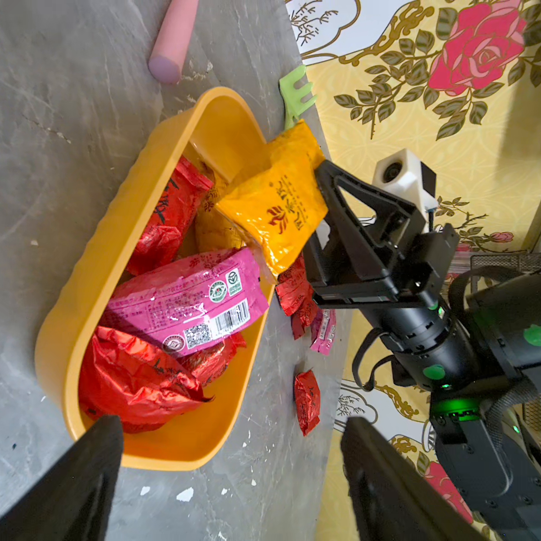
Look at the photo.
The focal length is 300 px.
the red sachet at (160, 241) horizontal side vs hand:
left
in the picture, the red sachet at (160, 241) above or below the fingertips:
above
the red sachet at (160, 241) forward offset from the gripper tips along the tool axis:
134 mm
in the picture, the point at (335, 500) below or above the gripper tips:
below
